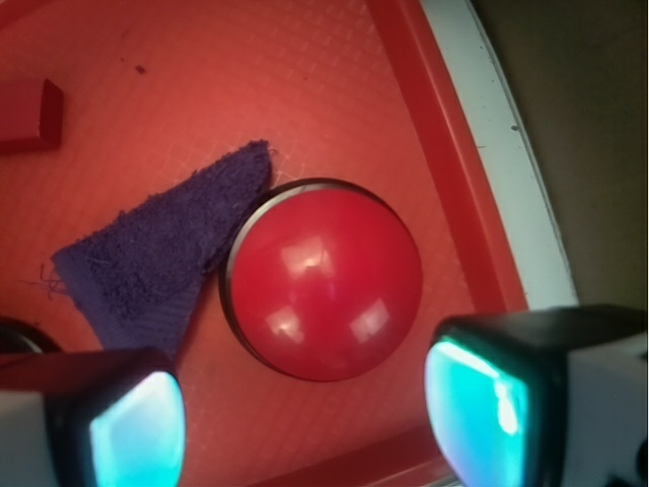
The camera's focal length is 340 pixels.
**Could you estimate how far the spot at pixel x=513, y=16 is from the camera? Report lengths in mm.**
152 mm.

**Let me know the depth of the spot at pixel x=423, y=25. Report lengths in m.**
0.15 m.

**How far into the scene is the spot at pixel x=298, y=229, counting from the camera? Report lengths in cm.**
12 cm.

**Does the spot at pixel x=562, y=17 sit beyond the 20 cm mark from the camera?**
No.

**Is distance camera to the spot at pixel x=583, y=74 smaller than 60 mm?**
No.

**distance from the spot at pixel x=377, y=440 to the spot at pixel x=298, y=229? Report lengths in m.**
0.11 m.

